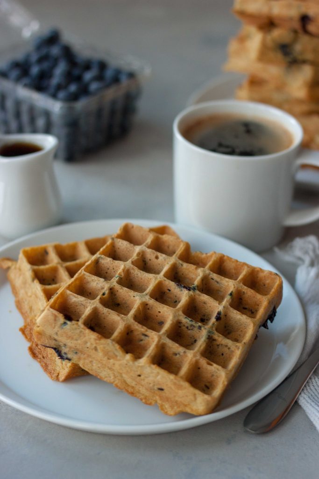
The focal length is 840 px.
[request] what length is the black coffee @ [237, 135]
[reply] 7.7 cm
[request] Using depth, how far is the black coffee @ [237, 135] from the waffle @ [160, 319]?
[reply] 17.3 cm
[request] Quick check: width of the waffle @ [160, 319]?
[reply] 9.8 cm
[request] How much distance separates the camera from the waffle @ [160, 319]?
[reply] 47.7 cm
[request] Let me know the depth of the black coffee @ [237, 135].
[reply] 59.2 cm
